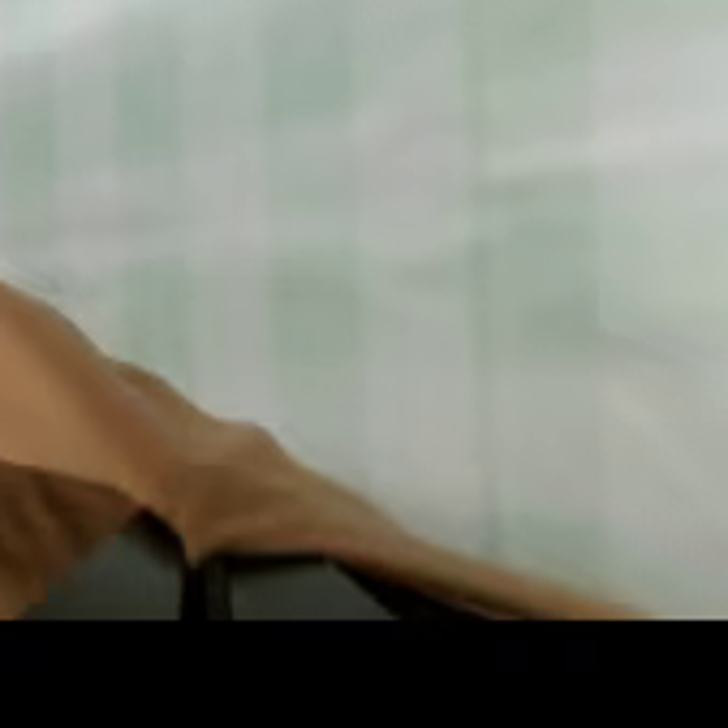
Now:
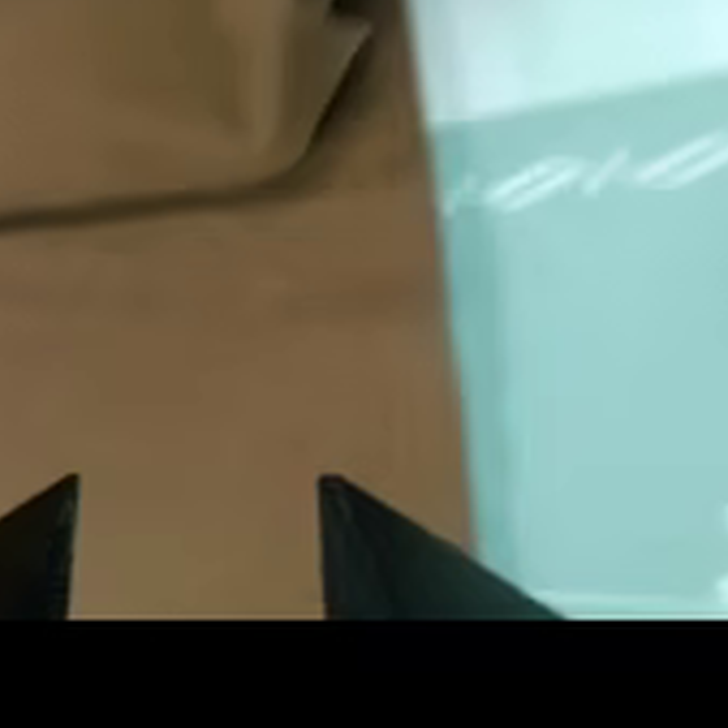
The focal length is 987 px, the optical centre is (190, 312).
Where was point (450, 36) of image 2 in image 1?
out of view
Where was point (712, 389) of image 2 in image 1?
out of view
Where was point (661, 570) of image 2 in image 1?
out of view
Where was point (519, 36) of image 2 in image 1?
out of view
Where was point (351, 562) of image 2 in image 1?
on the gripper
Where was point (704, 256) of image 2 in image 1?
out of view
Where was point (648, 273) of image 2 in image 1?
out of view
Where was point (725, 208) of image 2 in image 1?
out of view
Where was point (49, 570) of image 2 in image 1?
on the gripper
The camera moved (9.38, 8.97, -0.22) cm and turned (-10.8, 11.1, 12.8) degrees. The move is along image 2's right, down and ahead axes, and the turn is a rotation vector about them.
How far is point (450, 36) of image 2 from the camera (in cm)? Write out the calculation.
In image 1: out of view, so can't triangulate
Depth by eye ≈ 24.4 cm
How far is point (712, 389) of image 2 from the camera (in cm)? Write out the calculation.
In image 1: out of view, so can't triangulate
Depth by eye ≈ 23.7 cm
